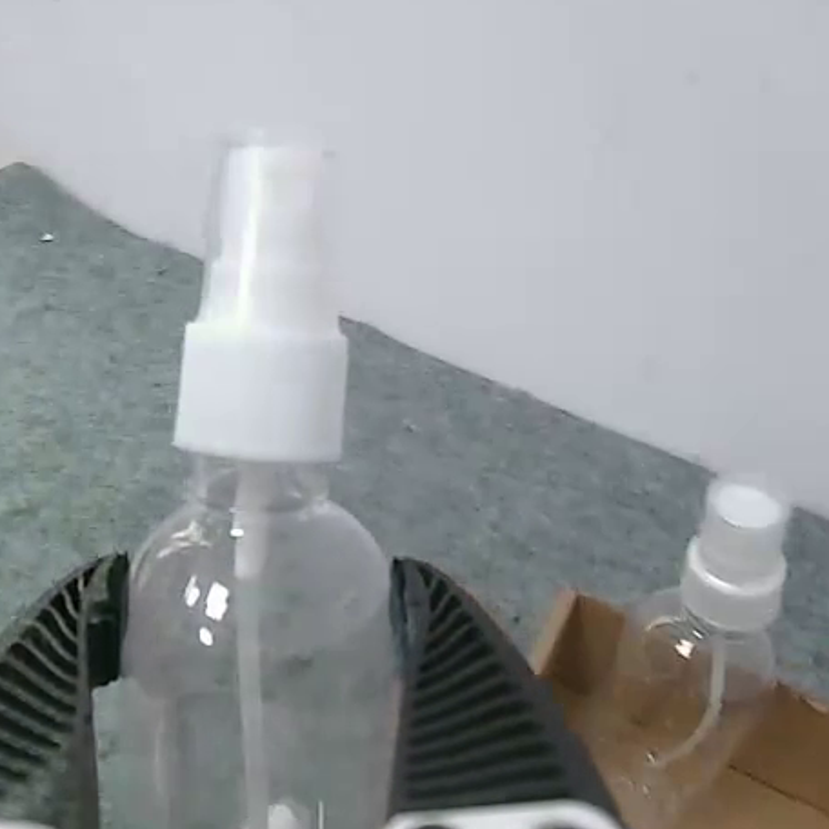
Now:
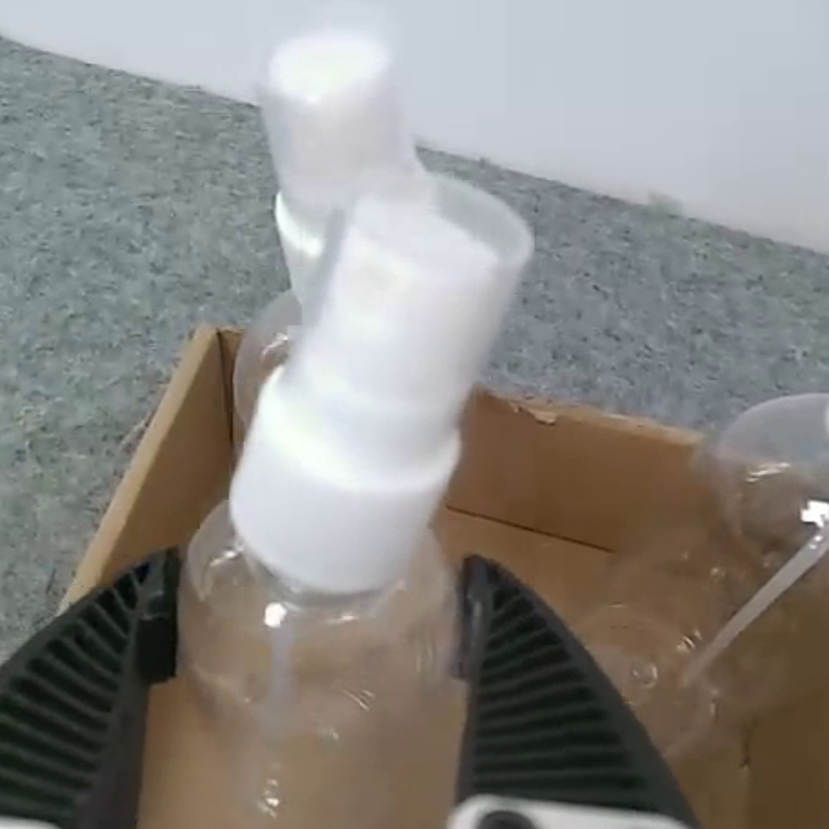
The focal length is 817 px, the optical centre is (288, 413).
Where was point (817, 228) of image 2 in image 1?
out of view
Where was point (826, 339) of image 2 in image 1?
out of view
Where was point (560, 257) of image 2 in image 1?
[819, 579]
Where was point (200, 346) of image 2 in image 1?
[564, 602]
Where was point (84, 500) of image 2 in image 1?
hidden
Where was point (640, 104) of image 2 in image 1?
out of view
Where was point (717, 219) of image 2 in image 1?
out of view
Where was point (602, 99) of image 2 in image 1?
out of view
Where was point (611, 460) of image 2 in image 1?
out of view
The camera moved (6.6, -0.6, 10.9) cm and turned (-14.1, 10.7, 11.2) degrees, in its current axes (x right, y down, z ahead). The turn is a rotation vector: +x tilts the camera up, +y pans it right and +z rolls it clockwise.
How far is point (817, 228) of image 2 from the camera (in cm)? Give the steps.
In image 1: out of view, so can't triangulate
Estimated depth ≈ 29.5 cm
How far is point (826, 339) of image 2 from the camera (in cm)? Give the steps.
In image 1: out of view, so can't triangulate
Estimated depth ≈ 27.0 cm
